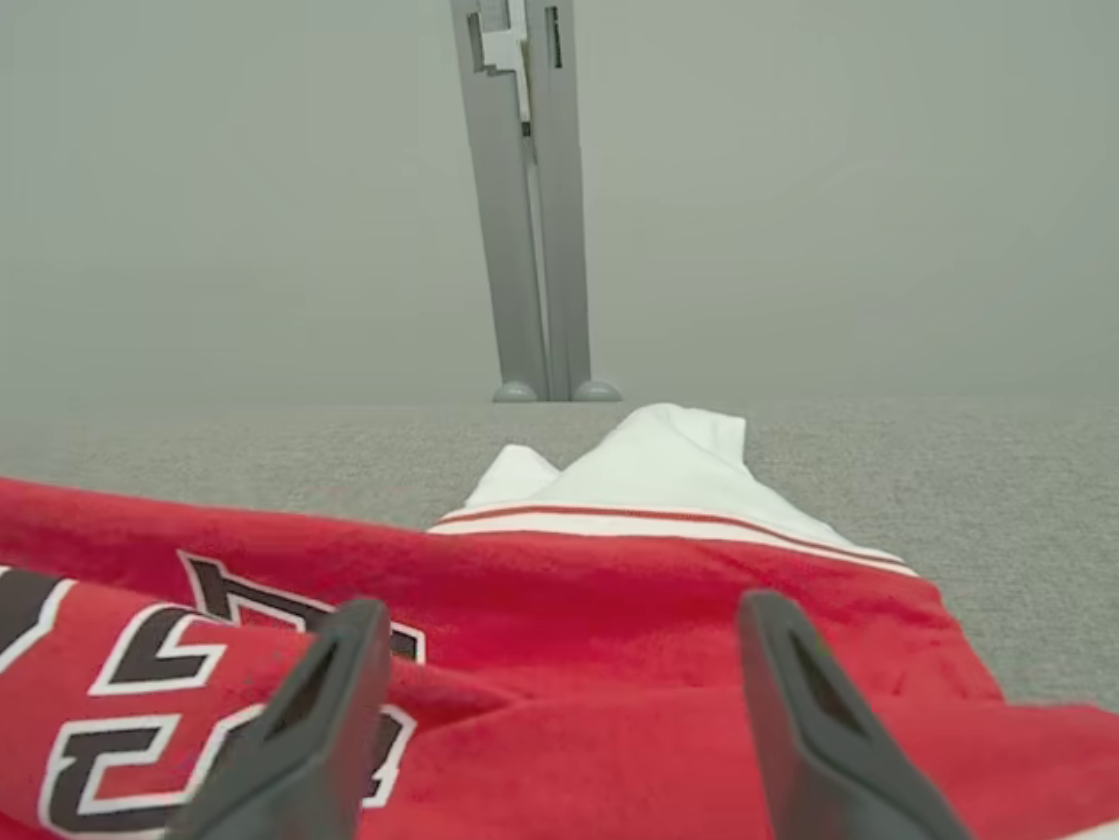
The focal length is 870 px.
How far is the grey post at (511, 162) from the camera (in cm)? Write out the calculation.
Real size ≈ 7.6 cm
Opposite edges: (473, 166), (580, 155)
Size in pixels = √((580 - 473)² + (166 - 155)²) = 108 px
Depth = focal length · real size / size in pixels = 870 · 7.6 / 108 = 61.2 cm
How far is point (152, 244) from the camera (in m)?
0.688
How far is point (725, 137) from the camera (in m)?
0.576
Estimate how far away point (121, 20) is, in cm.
59.4
